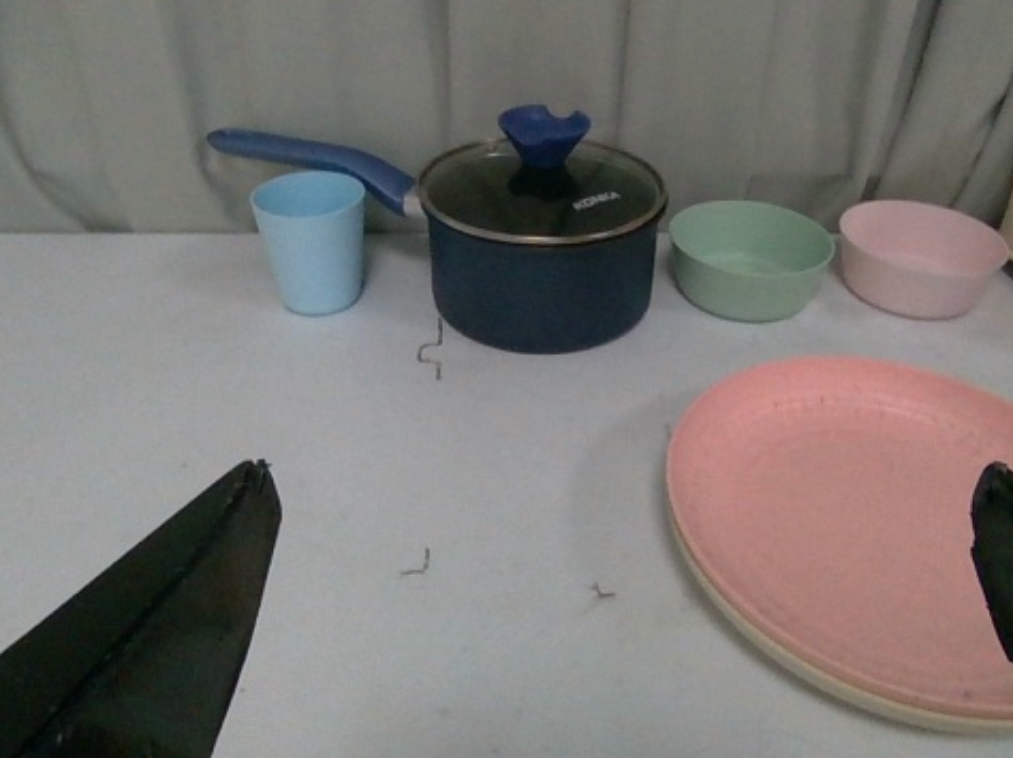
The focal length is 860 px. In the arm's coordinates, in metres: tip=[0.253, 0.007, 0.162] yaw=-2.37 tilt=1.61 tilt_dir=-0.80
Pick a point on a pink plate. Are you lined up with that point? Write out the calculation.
Pink plate: at (905, 502)
Where the gripper would land if lowered straight down: below the picture
Error right in the picture ~ 0.194 m
Error up in the picture ~ 0.257 m
Picture right, in the arm's axes = (cos(yaw), sin(yaw)) = (cos(-2.37), sin(-2.37)) = (-0.717, -0.697)
Picture up, in the arm's axes = (-sin(yaw), cos(yaw)) = (0.697, -0.717)
Move = error right * picture right + error up * picture up = 0.194 * (-0.717, -0.697) + 0.257 * (0.697, -0.717) = (0.040, -0.319) m
New position = tip + move = (0.253, 0.007) + (0.040, -0.319) = (0.293, -0.312) m
Distance to move = sqrt(0.040**2 + (-0.319)**2) = 0.321 m
Lined up (within 0.02 m)? 0.321 >= 0.02, so no
